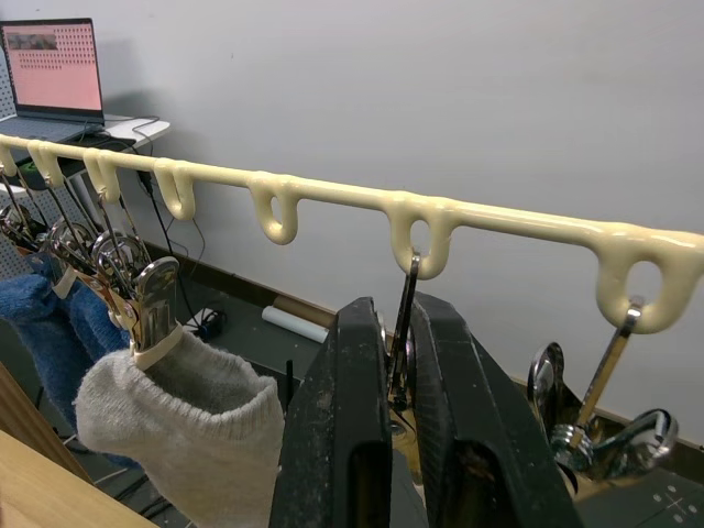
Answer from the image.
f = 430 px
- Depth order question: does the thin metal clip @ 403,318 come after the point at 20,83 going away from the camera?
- no
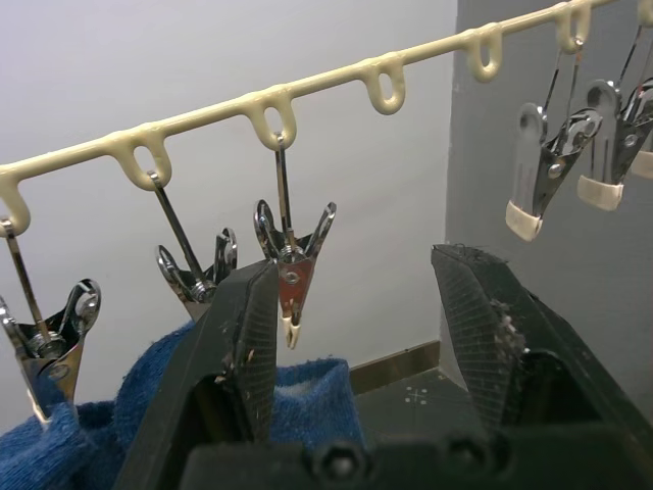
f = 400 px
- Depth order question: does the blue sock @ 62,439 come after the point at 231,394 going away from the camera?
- yes
